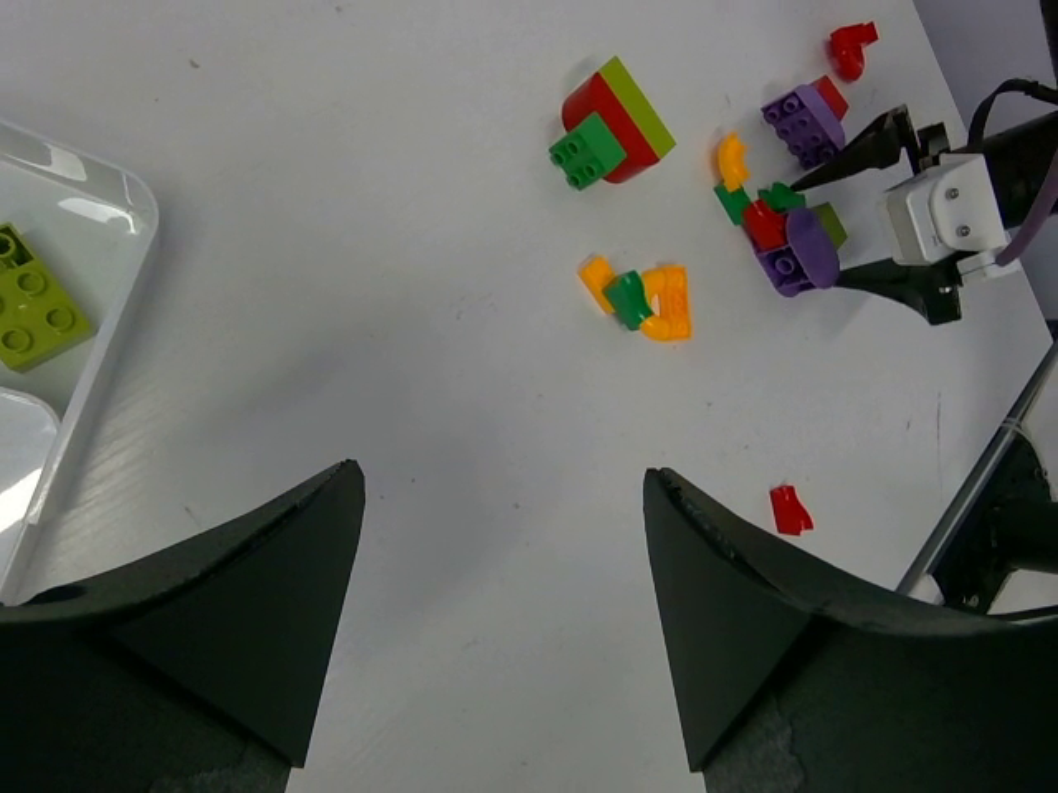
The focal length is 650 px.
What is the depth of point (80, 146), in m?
0.273
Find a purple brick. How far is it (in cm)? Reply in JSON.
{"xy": [805, 124], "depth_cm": 47.0}
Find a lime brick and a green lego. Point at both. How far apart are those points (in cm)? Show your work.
Lime brick: pixel (615, 75), depth ≈ 37.5 cm
Green lego: pixel (589, 152), depth ≈ 36.9 cm
Difference in the image plane ≈ 5.1 cm
Depth difference = 37.5 − 36.9 = 0.6 cm
Distance = √(difference in the image plane² + depth difference²) = √(5.1² + 0.6²) = 5.1 cm
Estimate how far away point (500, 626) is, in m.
0.353
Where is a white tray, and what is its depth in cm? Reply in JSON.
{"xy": [83, 210], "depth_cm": 27.0}
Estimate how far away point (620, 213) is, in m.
0.410
